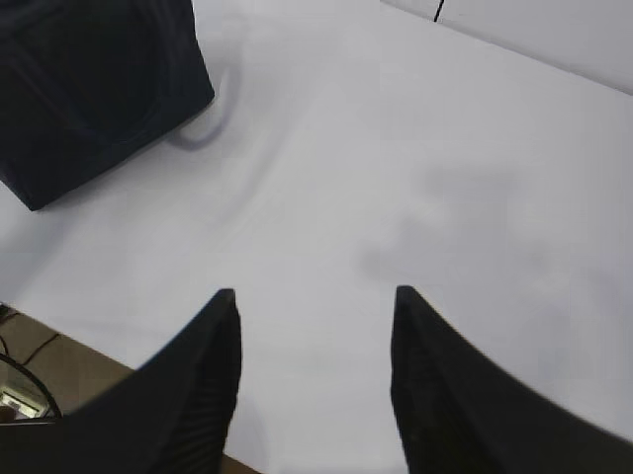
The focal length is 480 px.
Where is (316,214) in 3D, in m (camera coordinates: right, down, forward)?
(-0.003, -0.005, 0.524)

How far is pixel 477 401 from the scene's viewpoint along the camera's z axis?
2.85 inches

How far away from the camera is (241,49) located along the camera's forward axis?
2.082ft

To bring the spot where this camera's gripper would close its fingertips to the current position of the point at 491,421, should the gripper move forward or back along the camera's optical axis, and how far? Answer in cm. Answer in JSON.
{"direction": "back", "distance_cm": 5.4}

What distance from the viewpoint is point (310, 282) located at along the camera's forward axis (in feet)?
1.589

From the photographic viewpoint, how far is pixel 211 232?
0.503 m

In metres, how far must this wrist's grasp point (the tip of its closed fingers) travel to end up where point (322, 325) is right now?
0.351

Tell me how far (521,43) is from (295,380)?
1.793ft

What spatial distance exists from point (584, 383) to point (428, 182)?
9.90 inches

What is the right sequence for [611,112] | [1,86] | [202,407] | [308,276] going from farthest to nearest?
[611,112], [308,276], [1,86], [202,407]

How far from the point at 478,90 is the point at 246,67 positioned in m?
0.301

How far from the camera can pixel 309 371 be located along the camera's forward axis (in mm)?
442

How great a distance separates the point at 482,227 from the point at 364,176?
0.462ft

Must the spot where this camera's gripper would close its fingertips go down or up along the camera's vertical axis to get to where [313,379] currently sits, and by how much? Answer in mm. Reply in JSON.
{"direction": "down", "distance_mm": 119}

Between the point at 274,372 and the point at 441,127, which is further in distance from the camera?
the point at 441,127

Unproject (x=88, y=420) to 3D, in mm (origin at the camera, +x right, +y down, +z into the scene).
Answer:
(-32, 28, 67)

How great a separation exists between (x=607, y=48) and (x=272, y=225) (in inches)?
19.46

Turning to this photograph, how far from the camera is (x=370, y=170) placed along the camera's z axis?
55.8cm

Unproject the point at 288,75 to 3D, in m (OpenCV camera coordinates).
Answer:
(-0.039, -0.184, 0.620)

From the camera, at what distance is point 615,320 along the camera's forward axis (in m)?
0.491

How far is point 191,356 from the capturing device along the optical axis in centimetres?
8.5

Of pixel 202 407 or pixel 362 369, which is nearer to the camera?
pixel 202 407

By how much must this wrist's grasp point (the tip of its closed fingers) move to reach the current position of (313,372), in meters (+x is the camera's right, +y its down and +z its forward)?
(-0.004, 0.114, 0.320)

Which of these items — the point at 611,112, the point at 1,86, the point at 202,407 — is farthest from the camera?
the point at 611,112

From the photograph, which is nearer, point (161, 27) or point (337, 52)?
point (161, 27)

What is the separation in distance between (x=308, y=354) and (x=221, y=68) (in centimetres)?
37.5

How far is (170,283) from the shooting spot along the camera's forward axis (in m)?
0.472
